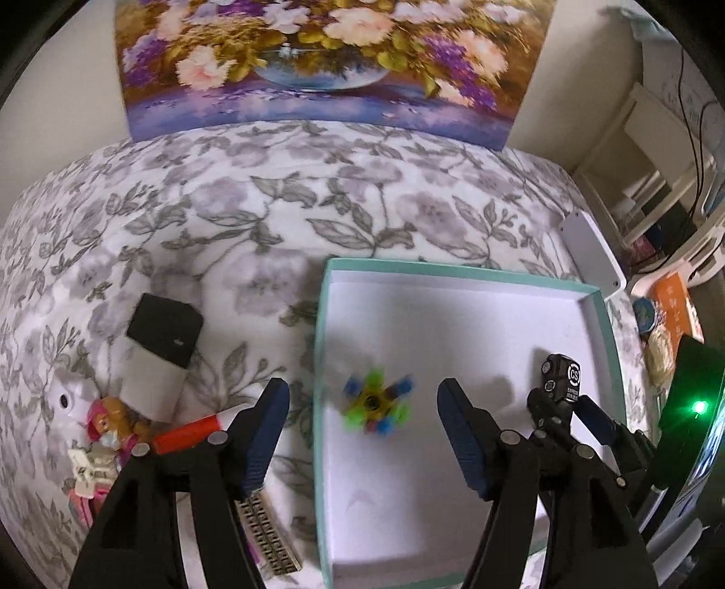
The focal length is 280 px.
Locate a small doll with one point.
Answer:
(111,422)

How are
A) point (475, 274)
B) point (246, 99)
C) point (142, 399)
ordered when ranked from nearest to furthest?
point (142, 399)
point (475, 274)
point (246, 99)

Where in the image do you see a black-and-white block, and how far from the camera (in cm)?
(161, 354), 14.6 cm

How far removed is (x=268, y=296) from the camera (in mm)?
200

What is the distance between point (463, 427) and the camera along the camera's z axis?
87 mm

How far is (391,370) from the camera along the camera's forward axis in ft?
0.623

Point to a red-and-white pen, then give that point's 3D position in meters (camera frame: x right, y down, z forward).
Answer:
(195, 431), at (-0.101, 0.073, 0.136)

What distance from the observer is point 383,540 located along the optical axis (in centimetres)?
14.1

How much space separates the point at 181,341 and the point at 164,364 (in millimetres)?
20

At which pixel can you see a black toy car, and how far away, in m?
(561,377), 0.179 m

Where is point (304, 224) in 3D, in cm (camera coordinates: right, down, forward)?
(-4.9, -7.5, 23.1)

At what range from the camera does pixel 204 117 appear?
0.272m

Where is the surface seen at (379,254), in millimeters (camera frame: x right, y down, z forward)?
(15, -47, 229)

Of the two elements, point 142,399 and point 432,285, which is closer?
point 142,399

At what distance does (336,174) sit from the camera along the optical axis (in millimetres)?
260

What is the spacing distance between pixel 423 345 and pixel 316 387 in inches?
3.45

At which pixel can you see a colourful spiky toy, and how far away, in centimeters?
(379,402), 14.5 centimeters

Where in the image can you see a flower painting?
(326, 59)

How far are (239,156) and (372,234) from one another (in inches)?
7.36

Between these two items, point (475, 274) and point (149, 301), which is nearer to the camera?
point (149, 301)

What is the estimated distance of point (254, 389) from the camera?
0.174 m

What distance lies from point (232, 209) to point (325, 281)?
0.131 meters

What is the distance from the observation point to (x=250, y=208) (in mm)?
230
